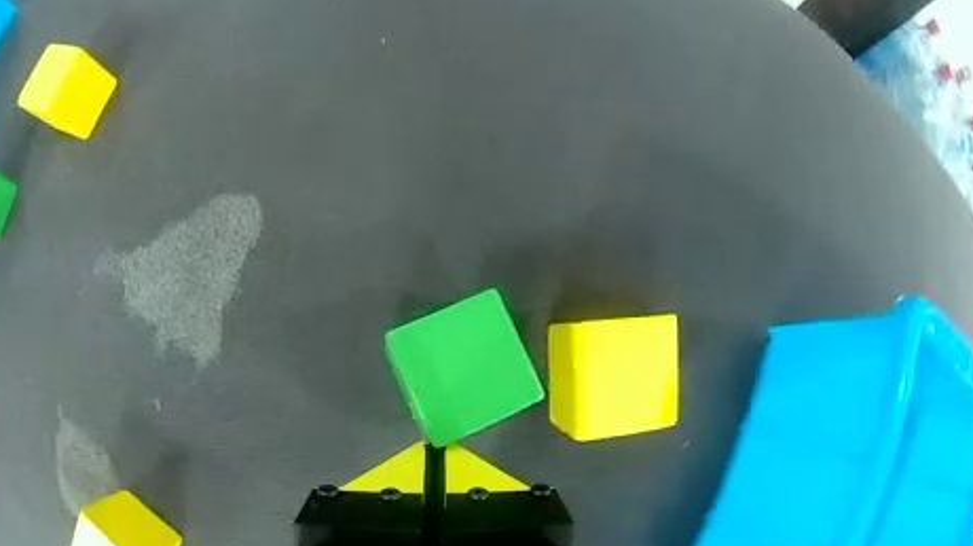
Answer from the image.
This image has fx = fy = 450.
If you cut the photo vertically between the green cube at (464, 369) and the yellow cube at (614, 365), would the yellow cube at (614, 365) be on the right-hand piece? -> yes
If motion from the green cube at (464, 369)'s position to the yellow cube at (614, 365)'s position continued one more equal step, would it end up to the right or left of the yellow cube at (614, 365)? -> right
